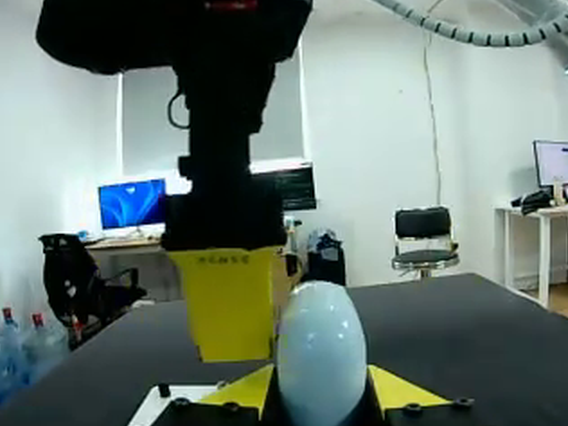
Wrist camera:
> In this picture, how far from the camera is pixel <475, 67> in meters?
roughly 2.58 m
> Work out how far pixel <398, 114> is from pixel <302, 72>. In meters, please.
roughly 0.82 m
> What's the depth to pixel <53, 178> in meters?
roughly 2.42 m
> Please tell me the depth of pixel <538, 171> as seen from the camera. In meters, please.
roughly 2.25 m
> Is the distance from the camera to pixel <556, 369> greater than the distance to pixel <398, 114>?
no
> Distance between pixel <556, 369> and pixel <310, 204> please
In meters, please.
roughly 2.38 m
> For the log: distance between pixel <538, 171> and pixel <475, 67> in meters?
roughly 0.97 m
